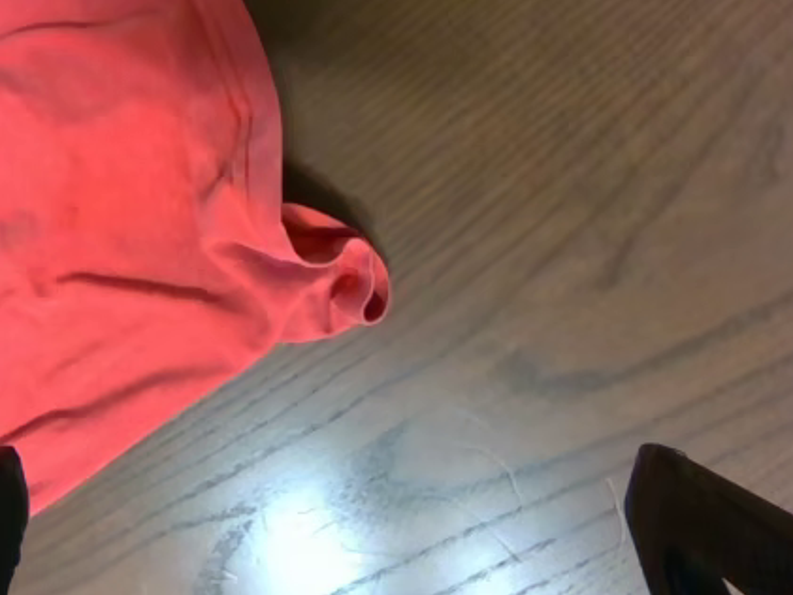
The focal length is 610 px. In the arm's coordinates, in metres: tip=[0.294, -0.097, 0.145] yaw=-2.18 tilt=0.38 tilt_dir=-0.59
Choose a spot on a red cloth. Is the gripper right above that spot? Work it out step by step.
Red cloth: pixel (23, 258)
Where the gripper would land: (326, 339)
Gap right in the image ≈ -0.124 m
Gap up in the image ≈ 0.032 m
Image right, in the arm's axes = (cos(yaw), sin(yaw)) = (cos(-2.18), sin(-2.18)) = (-0.572, -0.820)
Image up, in the arm's axes = (-sin(yaw), cos(yaw)) = (0.820, -0.572)
Move = gap right × image right + gap up × image up = -0.124 × (-0.572, -0.820) + 0.032 × (0.820, -0.572) = (0.097, 0.083) m
Target = tip + move = (0.294, -0.097) + (0.097, 0.083) = (0.391, -0.014) m
Length of the move = √(0.097² + 0.083²) = 0.128 m
Lined up (within 0.02 m)? 0.128 ≥ 0.02, so no
